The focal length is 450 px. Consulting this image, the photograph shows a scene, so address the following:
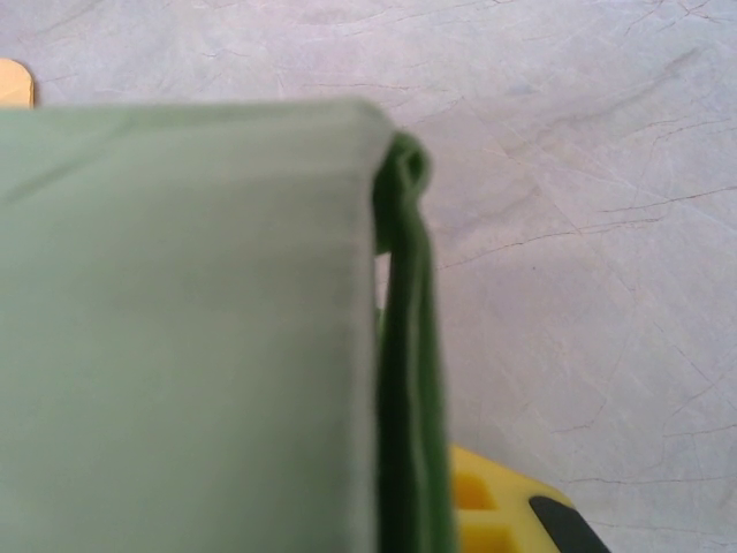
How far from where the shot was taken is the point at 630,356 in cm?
15.8

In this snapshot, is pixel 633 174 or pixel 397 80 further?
pixel 397 80

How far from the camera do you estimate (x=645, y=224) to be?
0.174 meters

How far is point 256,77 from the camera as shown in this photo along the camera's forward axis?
0.807 ft

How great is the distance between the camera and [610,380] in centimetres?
15.7

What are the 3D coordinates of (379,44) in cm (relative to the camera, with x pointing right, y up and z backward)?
(0.9, 12.3, -23.6)

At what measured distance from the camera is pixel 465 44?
0.737ft

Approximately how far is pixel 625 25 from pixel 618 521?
0.210 metres

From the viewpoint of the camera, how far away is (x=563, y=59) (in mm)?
209

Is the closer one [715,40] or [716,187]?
[716,187]

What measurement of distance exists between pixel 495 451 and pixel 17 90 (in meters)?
0.342

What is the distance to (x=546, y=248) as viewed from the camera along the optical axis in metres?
0.179

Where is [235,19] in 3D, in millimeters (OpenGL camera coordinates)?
(-76, 154, -267)

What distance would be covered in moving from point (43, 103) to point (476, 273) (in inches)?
11.05

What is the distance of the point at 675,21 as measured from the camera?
0.671 feet

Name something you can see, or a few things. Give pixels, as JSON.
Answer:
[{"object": "green sheet", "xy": [184, 334]}]

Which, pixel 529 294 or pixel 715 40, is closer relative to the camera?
pixel 529 294

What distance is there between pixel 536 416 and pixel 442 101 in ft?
0.478
